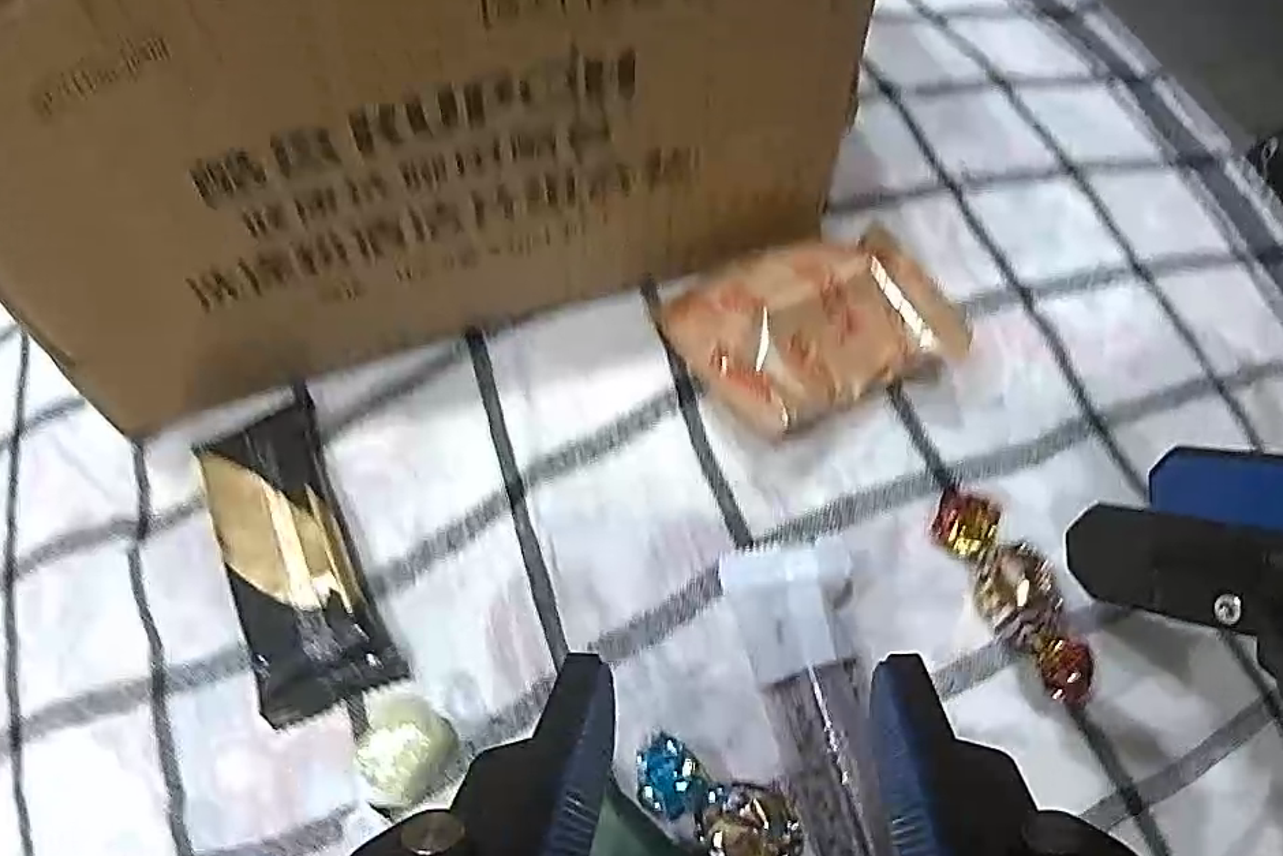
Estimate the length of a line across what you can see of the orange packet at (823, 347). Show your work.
Physical span ≈ 4.7 cm
Edge pixels: (779, 249), (850, 407)
Span in pixels = √((850 - 779)² + (407 - 249)²) = 173 px
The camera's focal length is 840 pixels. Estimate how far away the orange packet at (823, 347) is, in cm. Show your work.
Depth = focal length · physical span / span in pixels = 840 · 4.7 / 173 = 22.8 cm
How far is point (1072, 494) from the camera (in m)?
0.240
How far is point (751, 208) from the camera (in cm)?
23.7
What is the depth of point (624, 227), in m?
0.224
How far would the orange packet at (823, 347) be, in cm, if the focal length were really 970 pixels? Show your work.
Depth = focal length · physical span / span in pixels = 970 · 4.7 / 173 = 26.4 cm
